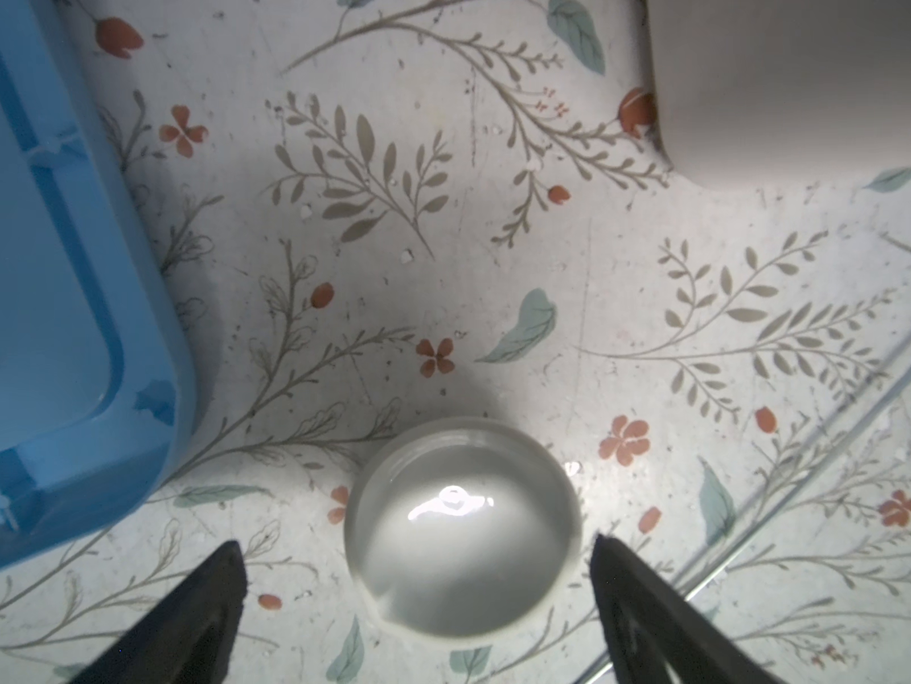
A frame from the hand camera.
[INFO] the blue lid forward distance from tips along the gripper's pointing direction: 3.3cm
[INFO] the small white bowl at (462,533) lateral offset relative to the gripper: right 1.4cm
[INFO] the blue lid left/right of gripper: left
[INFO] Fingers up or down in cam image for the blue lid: up
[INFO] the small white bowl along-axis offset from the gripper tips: 1.9cm
